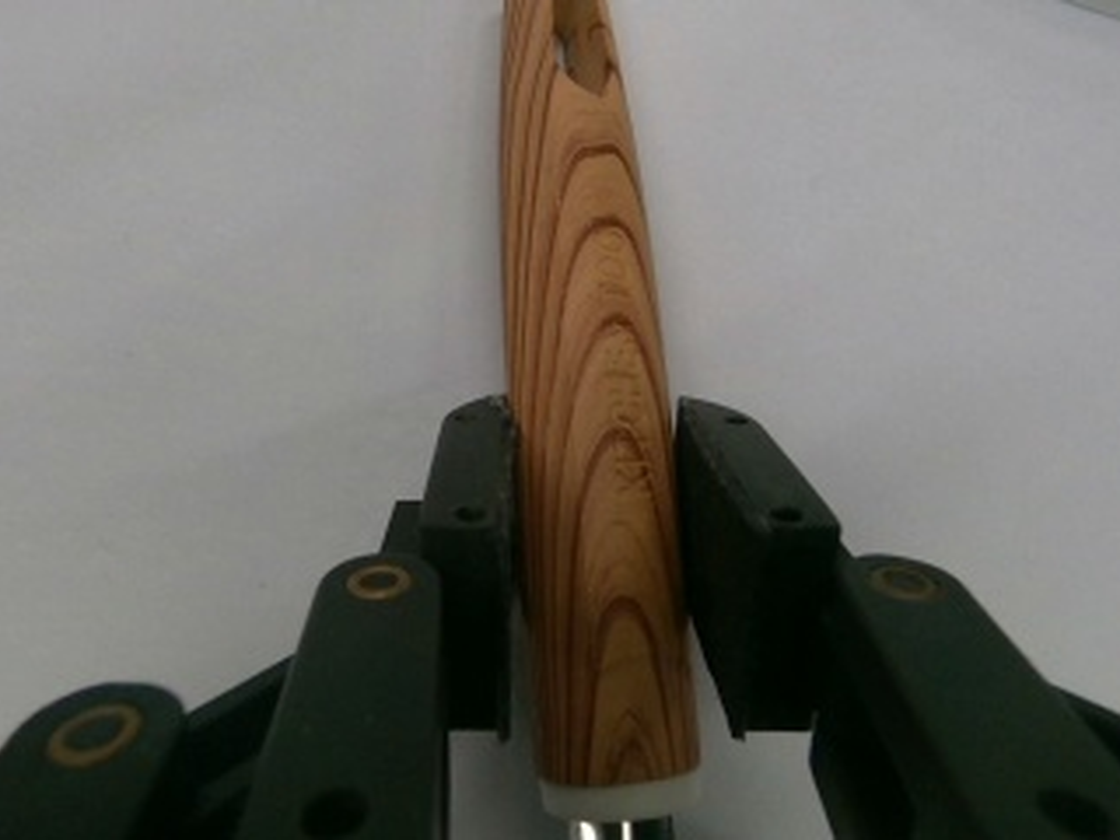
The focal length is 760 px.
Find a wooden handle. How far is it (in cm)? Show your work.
Position in the image: (582, 355)
Opposite edges: (511, 398), (661, 385)
Size in the image = √((661 − 511)² + (398 − 385)²) = 151 px
True size ≈ 1.8 cm
Depth = focal length × true size ÷ size in the image = 760 × 1.8 ÷ 151 = 9.1 cm
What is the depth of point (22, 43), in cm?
12.2
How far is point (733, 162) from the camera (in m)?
0.121
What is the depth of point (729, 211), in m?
0.119
